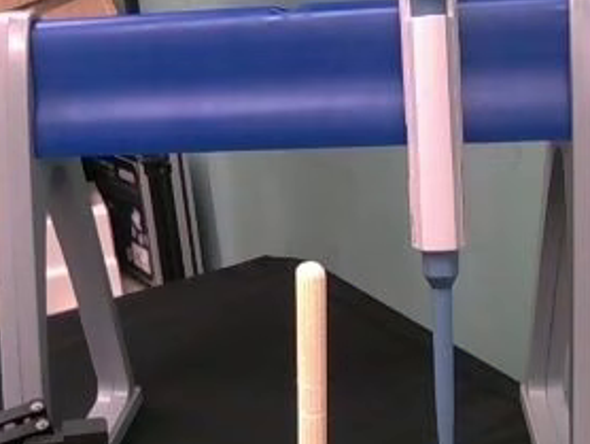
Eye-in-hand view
(1) How far does the spot at <380, 5> lie from the point of view of this shot?
Solution: 0.390 m
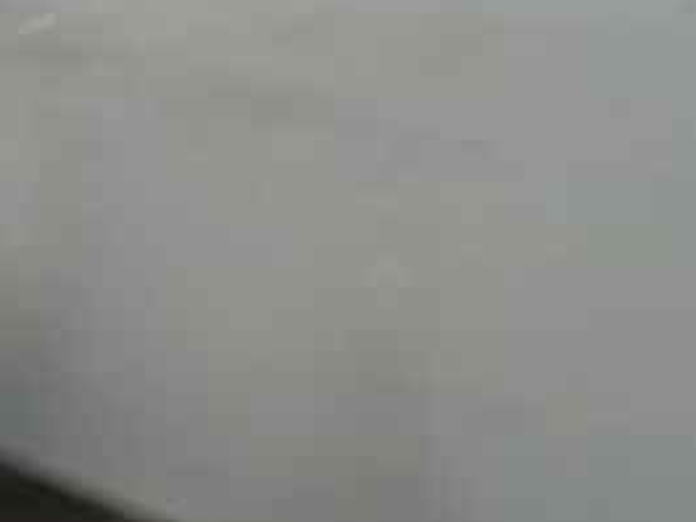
(2) How far does the spot at <69, 46> lie from the point of view of this shot?
Solution: 0.820 m
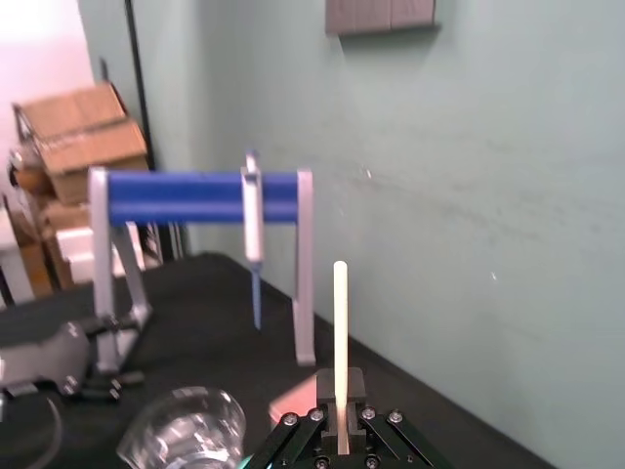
(3) How far does the spot at <145, 55> lie from the point of view of this shot?
Solution: 1.633 m
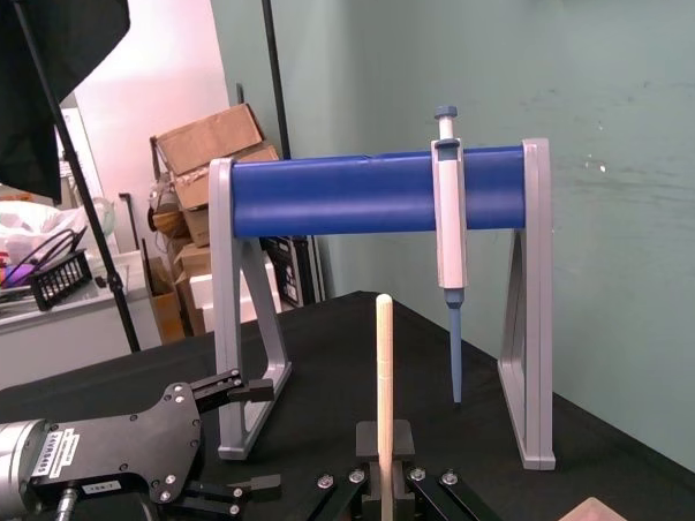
(4) How far does the spot at <348, 280> lie from the point of view of this shot?
Solution: 1.621 m
